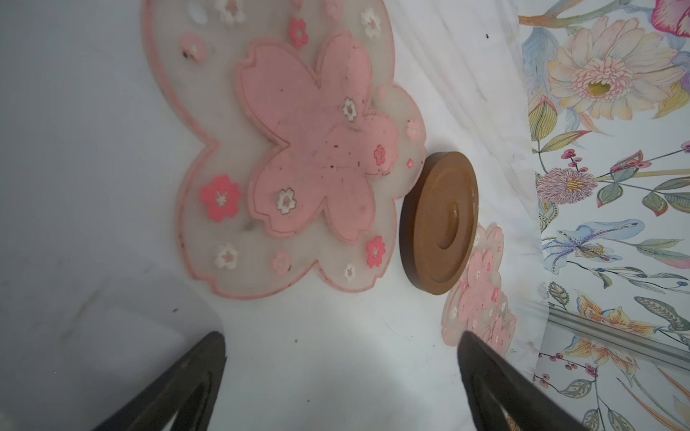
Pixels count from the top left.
Based on the wrist camera, what up or down move of the end effector aligns it with the brown round disc coaster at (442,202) (meters)? -> Looks like 0.009 m up.
Could you work out how far sideways the hand has to go to line up with the brown round disc coaster (meters)? -> Approximately 0.080 m to the right.
How far away from the viewer does the brown round disc coaster sit (meters)? -> Approximately 0.187 m.
